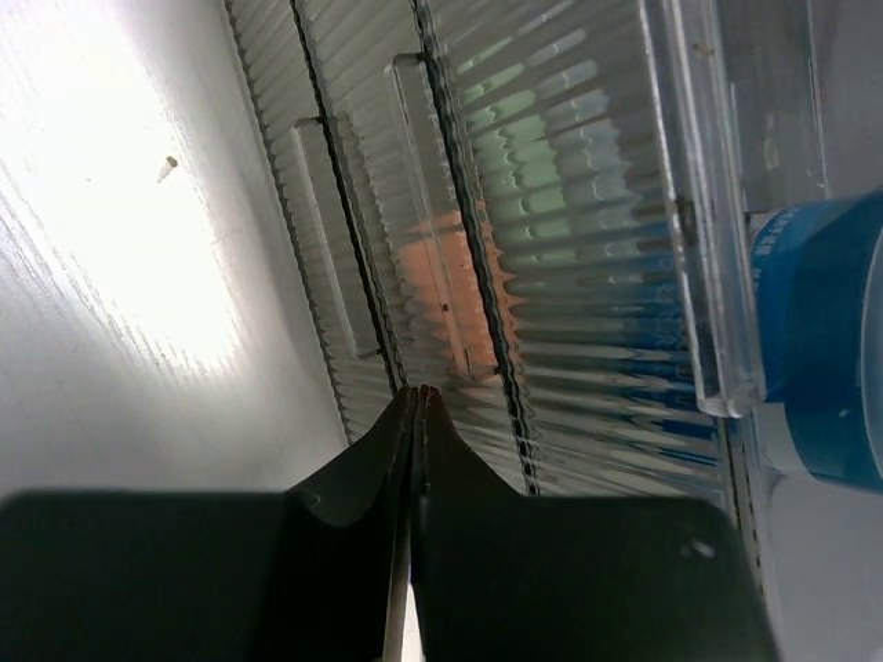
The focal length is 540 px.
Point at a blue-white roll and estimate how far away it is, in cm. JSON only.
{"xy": [827, 359], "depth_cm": 9.7}
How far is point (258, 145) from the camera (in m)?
0.191
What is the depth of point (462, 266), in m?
0.119
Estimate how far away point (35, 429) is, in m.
0.159
